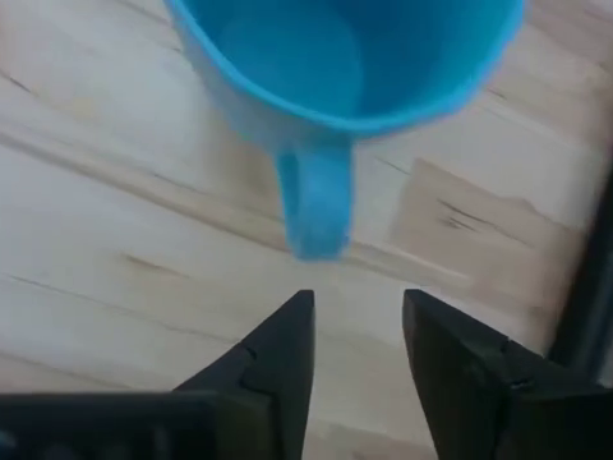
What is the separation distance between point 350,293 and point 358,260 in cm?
1.6

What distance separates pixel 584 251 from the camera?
0.703ft

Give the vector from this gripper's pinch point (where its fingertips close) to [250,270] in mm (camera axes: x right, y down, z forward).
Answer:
(-39, -1, 75)

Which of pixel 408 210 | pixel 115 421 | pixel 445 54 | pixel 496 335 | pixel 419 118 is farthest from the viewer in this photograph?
pixel 408 210

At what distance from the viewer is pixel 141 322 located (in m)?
0.18

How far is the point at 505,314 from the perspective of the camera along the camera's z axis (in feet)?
0.69

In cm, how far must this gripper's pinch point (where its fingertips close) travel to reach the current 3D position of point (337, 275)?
8.3

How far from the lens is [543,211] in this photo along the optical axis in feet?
0.70

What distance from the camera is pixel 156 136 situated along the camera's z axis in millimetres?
173

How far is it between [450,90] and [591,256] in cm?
15.7

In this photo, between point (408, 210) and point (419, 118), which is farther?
point (408, 210)

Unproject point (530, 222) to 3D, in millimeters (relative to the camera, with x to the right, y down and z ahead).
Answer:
(117, -4, 211)

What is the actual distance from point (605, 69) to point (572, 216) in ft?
0.26

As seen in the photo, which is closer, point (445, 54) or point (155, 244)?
point (445, 54)

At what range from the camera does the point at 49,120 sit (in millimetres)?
165

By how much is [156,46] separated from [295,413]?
0.16 m

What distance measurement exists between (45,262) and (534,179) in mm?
230

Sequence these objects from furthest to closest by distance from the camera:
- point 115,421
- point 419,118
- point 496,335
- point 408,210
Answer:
point 408,210, point 419,118, point 496,335, point 115,421

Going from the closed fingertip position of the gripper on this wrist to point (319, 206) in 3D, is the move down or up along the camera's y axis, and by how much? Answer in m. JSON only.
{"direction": "up", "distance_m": 0.025}

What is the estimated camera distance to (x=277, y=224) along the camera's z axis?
0.18 m

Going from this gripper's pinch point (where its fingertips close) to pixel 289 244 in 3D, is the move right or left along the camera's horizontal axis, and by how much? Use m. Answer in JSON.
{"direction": "left", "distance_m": 0.022}

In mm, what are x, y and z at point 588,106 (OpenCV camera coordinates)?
(150, -66, 214)

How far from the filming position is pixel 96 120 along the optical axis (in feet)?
0.55

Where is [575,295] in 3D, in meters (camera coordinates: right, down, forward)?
(0.140, 0.034, 0.209)

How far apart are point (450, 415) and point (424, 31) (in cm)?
12.3

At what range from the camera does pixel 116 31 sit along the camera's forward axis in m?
0.17
